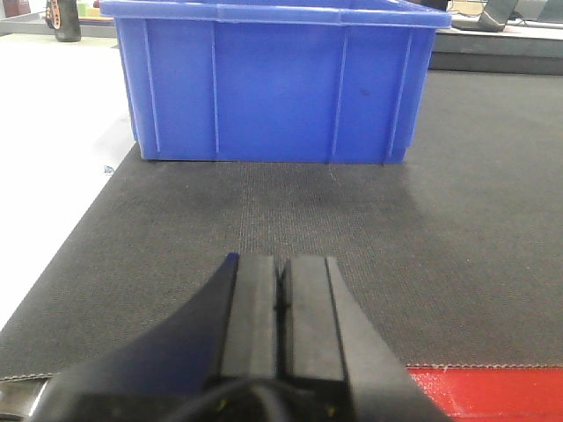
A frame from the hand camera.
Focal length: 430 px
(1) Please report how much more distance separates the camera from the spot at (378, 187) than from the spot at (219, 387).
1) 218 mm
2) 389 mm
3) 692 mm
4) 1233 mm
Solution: 2
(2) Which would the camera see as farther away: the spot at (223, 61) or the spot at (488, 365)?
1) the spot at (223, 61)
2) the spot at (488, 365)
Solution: 1
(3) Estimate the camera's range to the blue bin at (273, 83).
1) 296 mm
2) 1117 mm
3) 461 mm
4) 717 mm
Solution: 3
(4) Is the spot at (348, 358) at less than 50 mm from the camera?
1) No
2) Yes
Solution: 1
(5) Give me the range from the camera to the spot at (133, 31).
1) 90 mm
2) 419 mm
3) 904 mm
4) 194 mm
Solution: 2
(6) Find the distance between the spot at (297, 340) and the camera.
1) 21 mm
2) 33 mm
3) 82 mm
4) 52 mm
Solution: 3
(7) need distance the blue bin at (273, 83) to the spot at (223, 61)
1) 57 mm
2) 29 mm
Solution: 1
